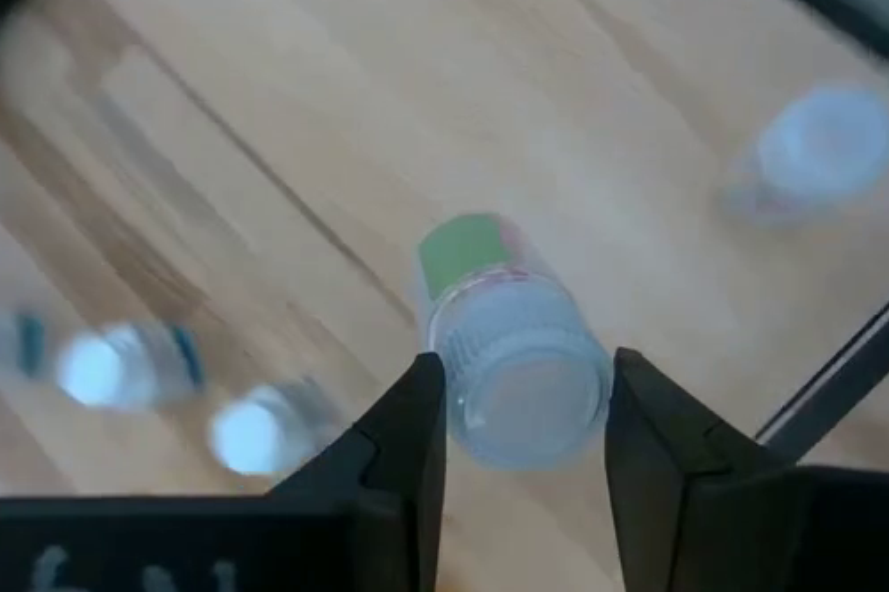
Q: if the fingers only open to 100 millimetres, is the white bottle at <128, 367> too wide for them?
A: Nope
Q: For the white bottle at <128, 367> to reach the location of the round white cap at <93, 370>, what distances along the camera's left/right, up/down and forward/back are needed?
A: 19 millimetres to the left / 2 millimetres down / 4 millimetres back
